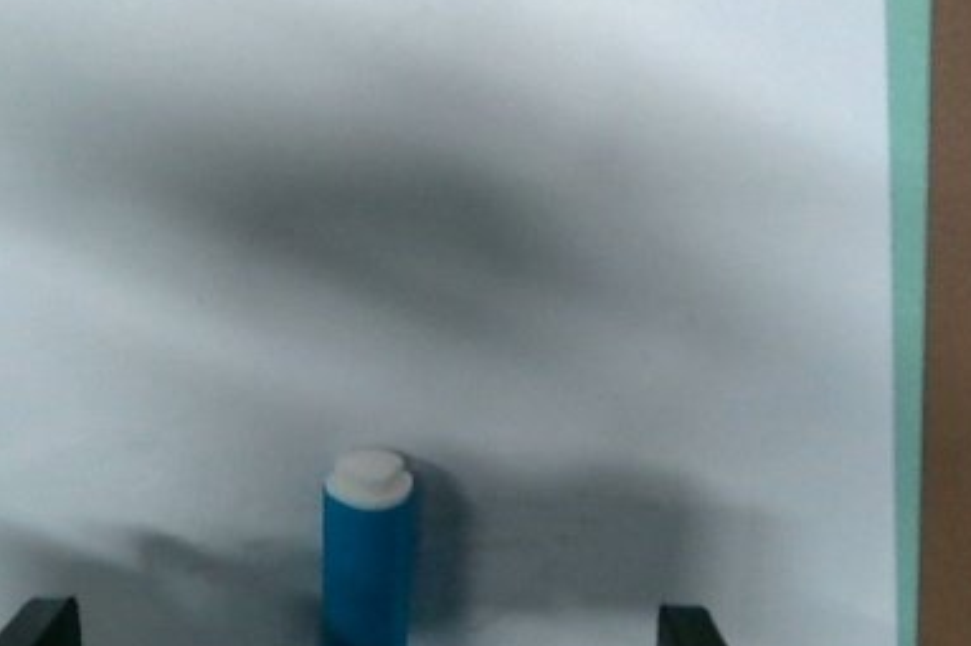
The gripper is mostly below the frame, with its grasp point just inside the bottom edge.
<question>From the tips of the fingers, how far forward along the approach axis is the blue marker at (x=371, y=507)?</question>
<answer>0.7 cm.</answer>
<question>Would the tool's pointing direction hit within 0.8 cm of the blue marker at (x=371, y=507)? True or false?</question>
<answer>False.</answer>
